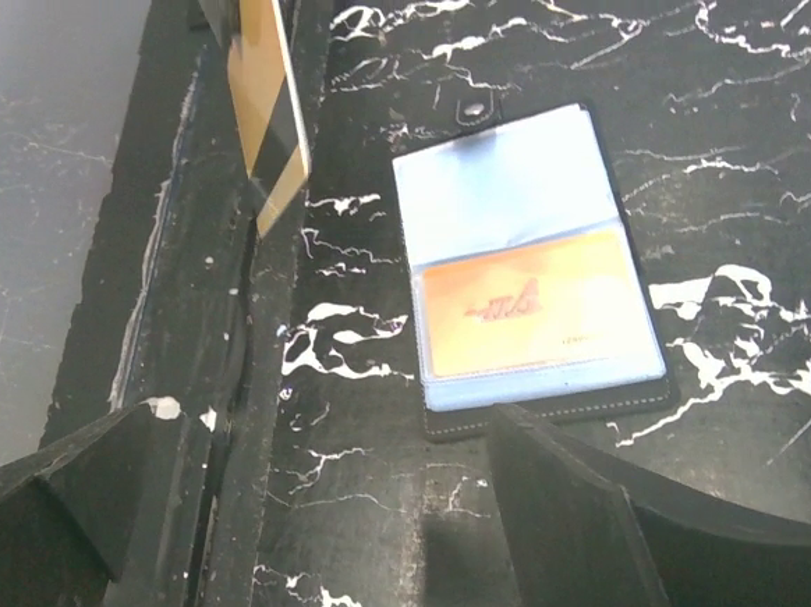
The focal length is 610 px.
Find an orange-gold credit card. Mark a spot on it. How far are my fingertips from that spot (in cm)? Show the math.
Where the fingertips would meet: at (318, 417), depth ~ 14.9 cm
Orange-gold credit card: at (535, 305), depth ~ 26.2 cm
Ahead = object depth - fingertip depth = 26.2 - 14.9 = 11.3 cm
Right of the fingertips ~ 9.3 cm
Down from the fingertips ~ -3.4 cm
Total distance = sqrt(ahead**2 + right**2 + down**2) = sqrt(11.3**2 + 9.3**2 + (-3.4)**2) = 15.0 cm
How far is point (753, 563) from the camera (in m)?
0.057
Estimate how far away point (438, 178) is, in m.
0.306
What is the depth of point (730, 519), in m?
0.074
